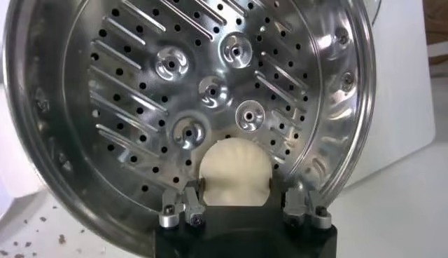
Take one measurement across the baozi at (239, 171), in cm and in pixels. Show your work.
Physical span ≈ 7.3 cm
Opposite edges: (199, 171), (271, 171)
Span in the image = 271 - 199 = 72 px
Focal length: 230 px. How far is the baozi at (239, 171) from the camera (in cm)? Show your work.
Depth = focal length · physical span / span in the image = 230 · 7.3 / 72 = 23.3 cm
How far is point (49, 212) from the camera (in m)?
0.34
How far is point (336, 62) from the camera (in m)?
0.26
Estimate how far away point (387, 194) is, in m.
0.51
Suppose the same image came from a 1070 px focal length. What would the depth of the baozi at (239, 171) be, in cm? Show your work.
Depth = focal length · physical span / span in the image = 1070 · 7.3 / 72 = 108.5 cm
